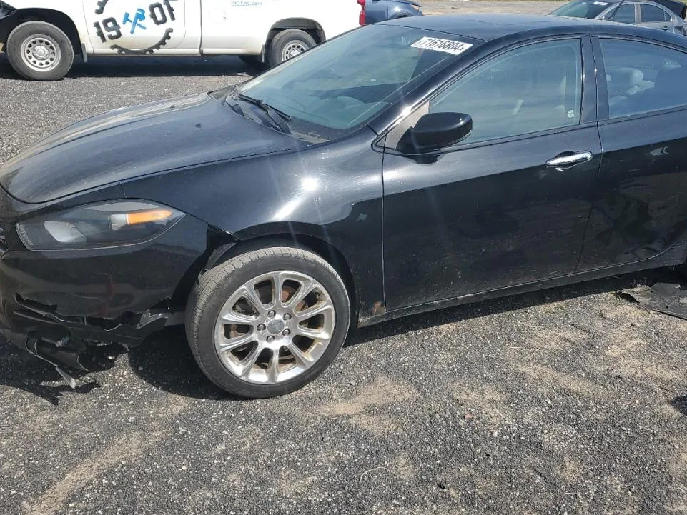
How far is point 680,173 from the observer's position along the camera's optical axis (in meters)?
3.99

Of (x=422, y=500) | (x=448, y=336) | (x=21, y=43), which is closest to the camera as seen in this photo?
(x=422, y=500)

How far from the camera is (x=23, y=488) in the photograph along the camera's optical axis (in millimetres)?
2809

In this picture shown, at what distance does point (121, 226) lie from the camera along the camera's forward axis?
3.08 metres

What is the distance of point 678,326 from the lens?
4.12 m

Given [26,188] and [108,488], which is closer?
[108,488]

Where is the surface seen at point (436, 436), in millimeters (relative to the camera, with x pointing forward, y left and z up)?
(3129, -394, -757)

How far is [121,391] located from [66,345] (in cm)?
37

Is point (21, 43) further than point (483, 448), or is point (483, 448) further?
point (21, 43)

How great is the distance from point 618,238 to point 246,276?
212 centimetres

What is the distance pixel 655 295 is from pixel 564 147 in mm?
1368

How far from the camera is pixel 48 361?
10.6 ft

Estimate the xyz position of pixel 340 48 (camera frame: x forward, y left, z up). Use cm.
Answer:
(446, 2, 128)

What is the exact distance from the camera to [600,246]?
13.0ft

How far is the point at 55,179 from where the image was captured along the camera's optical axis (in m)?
3.31

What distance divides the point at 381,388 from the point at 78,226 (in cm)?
152

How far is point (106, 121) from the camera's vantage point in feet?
13.4

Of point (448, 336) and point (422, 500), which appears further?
point (448, 336)

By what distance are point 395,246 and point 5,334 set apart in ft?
5.76

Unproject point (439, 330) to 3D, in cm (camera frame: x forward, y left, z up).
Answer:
(403, -52, -40)

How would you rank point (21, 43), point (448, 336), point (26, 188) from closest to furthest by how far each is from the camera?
point (26, 188)
point (448, 336)
point (21, 43)

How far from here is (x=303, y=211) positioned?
3.21 m

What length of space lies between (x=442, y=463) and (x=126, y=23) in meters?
9.29
